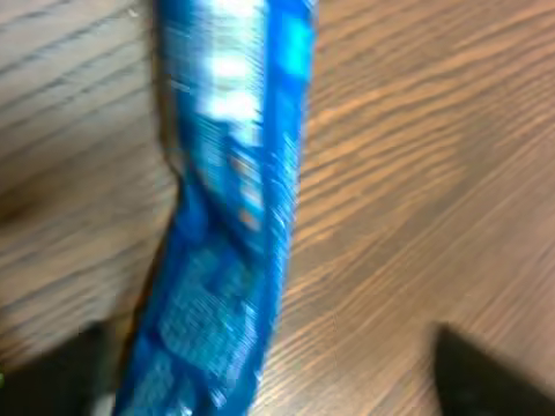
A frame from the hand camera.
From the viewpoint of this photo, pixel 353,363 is 20.3 centimetres away.
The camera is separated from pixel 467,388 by 7.5 centimetres.
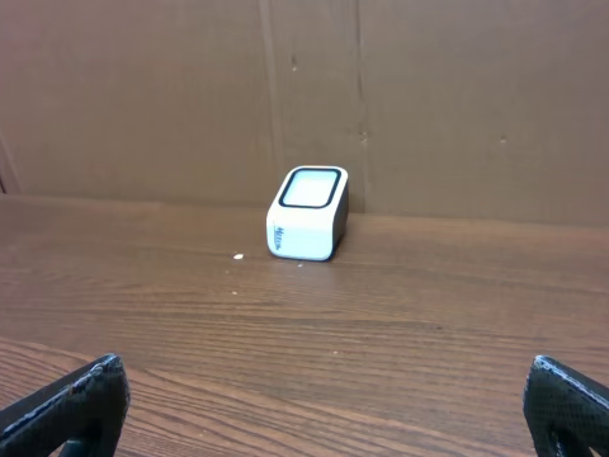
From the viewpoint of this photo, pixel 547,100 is 51.5 centimetres away.
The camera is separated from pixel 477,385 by 32.4 centimetres.
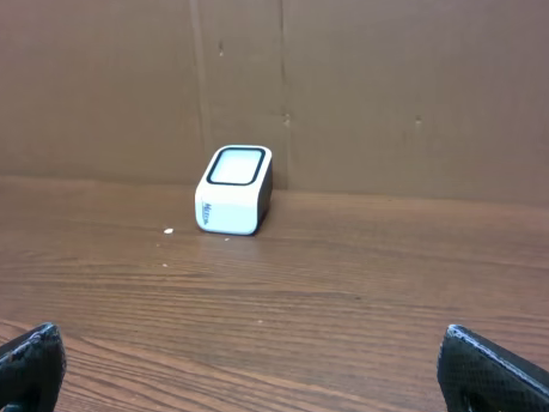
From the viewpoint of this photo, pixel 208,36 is 60.4 centimetres away.
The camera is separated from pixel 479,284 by 42.0 centimetres.
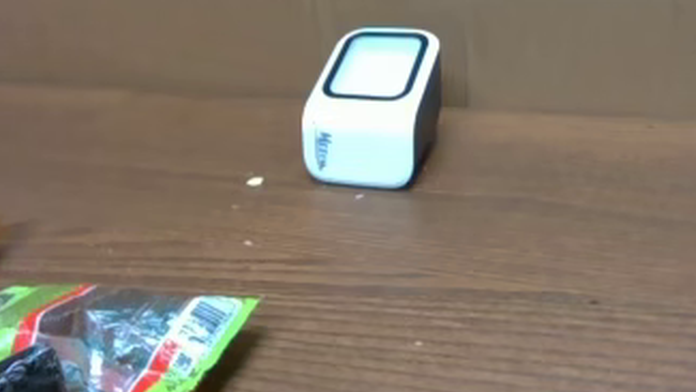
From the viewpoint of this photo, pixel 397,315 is 40.7 centimetres away.
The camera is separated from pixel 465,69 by 64.5 centimetres.
